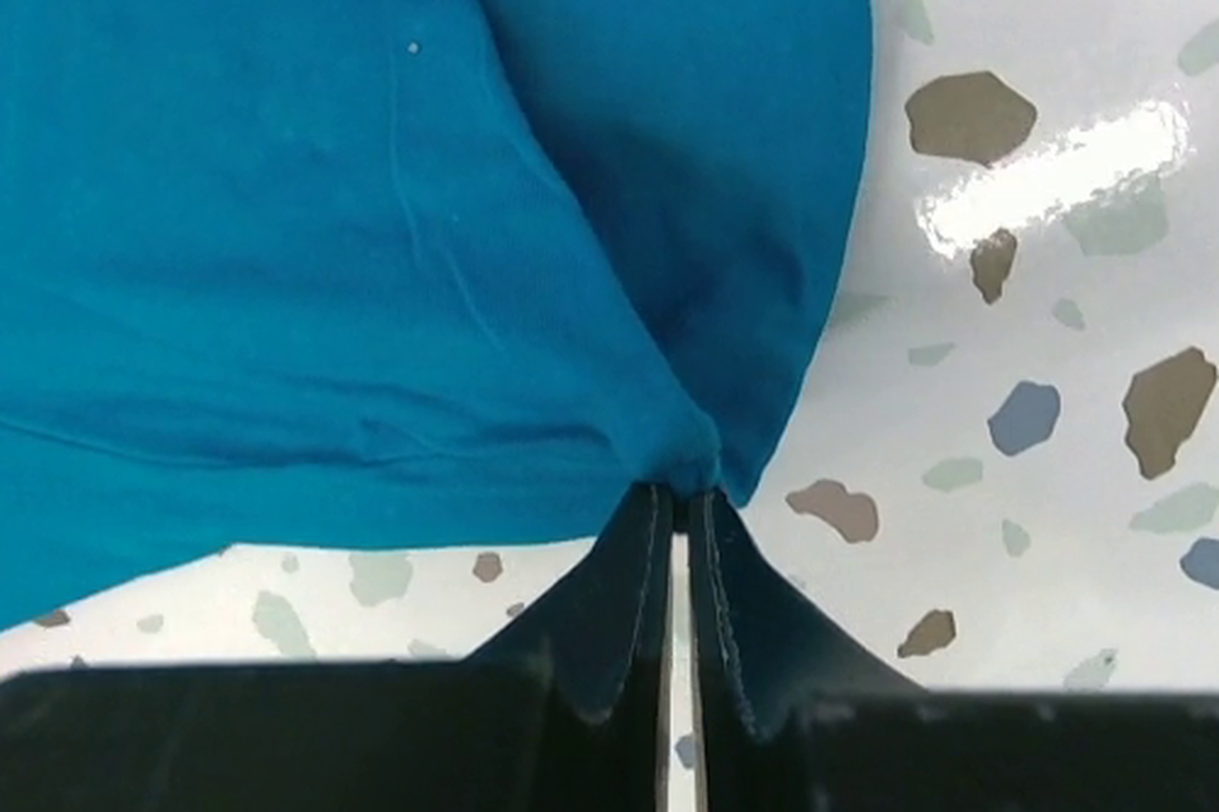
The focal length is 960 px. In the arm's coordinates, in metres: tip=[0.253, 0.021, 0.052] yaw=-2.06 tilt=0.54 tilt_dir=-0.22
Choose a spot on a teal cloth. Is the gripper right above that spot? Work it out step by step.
Teal cloth: at (381, 145)
Spot straight below the gripper: (703, 434)
Gap right in the image ≈ -0.062 m
Gap up in the image ≈ 0.049 m
Image right, in the arm's axes = (cos(yaw), sin(yaw)) = (cos(-2.06), sin(-2.06)) = (-0.470, -0.883)
Image up, in the arm's axes = (-sin(yaw), cos(yaw)) = (0.883, -0.470)
Move = gap right × image right + gap up × image up = -0.062 × (-0.470, -0.883) + 0.049 × (0.883, -0.470) = (0.072, 0.032) m
Target = tip + move = (0.253, 0.021) + (0.072, 0.032) = (0.325, 0.053) m
Length of the move = √(0.072² + 0.032²) = 0.079 m
Lined up (within 0.02 m)? 0.079 ≥ 0.02, so no
